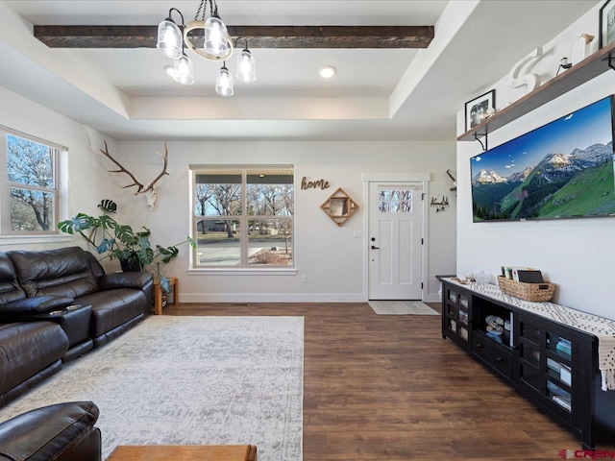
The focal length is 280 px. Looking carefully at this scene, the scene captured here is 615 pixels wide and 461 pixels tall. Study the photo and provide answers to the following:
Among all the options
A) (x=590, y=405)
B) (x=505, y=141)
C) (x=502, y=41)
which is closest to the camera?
(x=590, y=405)

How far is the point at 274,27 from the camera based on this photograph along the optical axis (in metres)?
2.30

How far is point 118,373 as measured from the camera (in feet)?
7.77

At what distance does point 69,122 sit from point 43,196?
3.40ft

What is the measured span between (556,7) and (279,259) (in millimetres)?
4153

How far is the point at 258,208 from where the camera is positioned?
4.79 m

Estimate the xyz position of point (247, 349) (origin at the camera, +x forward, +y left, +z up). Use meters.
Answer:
(2.83, 0.61, -1.21)

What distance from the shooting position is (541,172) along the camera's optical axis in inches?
82.8

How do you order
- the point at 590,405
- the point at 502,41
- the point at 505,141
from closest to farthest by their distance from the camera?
the point at 590,405, the point at 502,41, the point at 505,141

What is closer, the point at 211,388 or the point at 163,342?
the point at 211,388

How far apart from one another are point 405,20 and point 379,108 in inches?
52.3

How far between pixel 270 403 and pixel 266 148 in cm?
370

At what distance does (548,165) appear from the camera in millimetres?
2043

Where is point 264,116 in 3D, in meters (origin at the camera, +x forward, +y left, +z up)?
(3.61, 0.56, 1.48)

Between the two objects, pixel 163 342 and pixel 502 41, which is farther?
pixel 163 342

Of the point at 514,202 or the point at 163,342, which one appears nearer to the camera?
the point at 514,202

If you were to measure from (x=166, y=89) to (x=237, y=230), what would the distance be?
2.26 m

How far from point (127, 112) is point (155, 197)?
54.3 inches

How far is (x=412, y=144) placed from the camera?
4.59 metres

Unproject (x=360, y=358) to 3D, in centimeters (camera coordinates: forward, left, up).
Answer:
(266, -51, -123)

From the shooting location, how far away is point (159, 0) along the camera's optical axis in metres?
2.09

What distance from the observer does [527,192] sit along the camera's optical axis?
7.36ft

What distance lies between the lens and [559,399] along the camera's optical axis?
1.73 meters
